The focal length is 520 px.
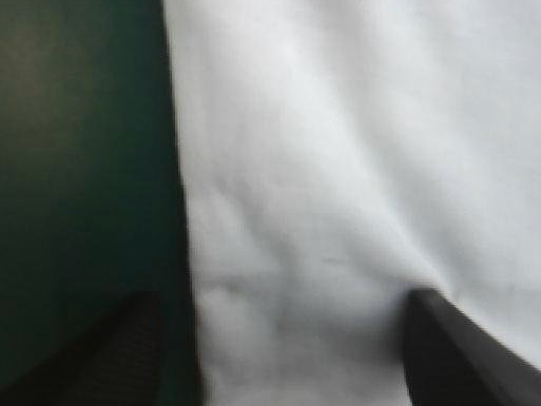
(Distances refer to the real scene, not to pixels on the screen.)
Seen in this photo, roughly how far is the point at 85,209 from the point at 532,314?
4.12 inches

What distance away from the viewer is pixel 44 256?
0.12 m

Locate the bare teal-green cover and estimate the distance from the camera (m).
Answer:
(54, 120), 0.106 m

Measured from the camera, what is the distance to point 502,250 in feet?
0.38

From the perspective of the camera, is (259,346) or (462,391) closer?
(462,391)

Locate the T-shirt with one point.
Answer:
(391, 120)

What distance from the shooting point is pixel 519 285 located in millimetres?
120

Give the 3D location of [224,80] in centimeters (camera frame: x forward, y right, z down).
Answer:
(10.1, -0.9, -2.4)

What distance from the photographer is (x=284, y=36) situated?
3.93 inches

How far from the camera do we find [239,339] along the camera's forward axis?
12.0 cm

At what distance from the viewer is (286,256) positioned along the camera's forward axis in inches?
4.41

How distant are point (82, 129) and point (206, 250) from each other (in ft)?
0.12

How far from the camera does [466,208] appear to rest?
0.11 meters

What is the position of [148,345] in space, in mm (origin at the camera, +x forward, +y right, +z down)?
(109, -25, 29)

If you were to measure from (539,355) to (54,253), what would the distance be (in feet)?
0.38

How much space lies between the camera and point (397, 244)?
11.3 centimetres

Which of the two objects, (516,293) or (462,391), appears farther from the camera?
(516,293)

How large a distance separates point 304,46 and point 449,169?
0.04 meters
